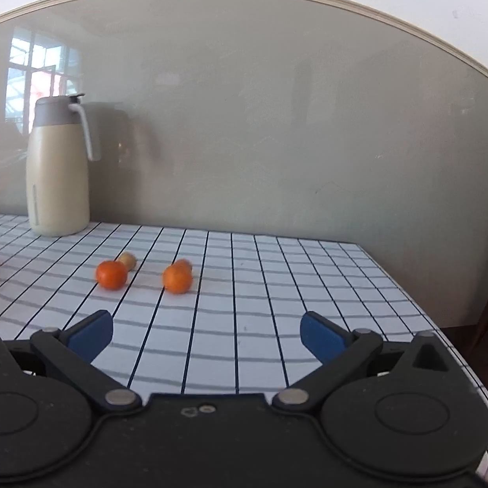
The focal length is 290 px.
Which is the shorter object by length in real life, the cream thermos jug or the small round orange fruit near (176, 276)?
small round orange fruit
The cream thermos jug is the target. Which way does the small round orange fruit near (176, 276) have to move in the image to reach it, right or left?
left
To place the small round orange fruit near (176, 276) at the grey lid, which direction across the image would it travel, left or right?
left
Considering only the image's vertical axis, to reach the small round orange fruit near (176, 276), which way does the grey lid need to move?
down
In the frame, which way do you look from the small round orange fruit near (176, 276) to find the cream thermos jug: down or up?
up
